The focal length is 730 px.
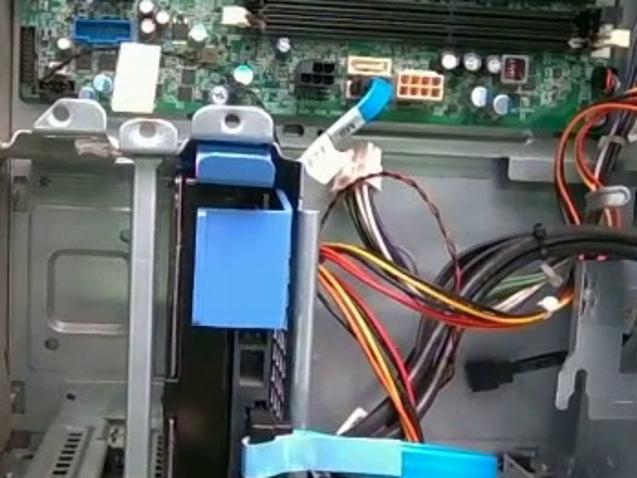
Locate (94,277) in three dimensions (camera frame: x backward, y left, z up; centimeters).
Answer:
(-30.0, 9.6, -1.6)

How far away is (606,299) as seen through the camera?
0.28 m

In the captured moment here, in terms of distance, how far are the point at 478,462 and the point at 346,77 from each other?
17.5 centimetres

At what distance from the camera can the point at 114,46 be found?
0.28 m

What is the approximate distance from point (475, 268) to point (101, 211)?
0.499ft

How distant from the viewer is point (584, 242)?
273 millimetres

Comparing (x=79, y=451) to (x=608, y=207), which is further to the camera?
(x=608, y=207)

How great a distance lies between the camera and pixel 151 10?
0.28m

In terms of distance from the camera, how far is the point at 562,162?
12.07 inches

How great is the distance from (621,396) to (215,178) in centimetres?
20.4

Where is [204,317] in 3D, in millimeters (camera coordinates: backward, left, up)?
(-156, 25, -17)

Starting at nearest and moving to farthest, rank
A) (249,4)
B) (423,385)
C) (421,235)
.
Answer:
(423,385) → (249,4) → (421,235)

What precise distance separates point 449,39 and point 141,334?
7.72 inches

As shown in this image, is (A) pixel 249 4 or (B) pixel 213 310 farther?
(A) pixel 249 4

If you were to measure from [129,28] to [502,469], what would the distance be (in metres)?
0.25

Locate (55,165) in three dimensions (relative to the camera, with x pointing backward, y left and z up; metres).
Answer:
(-0.292, 0.110, 0.031)

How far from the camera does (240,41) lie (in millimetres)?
288

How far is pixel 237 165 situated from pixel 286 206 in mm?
17

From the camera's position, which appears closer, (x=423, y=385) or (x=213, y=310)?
(x=213, y=310)

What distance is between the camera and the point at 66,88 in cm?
27.8

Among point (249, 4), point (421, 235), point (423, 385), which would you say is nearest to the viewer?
point (423, 385)

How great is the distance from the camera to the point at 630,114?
0.31 metres

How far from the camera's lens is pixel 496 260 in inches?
11.01
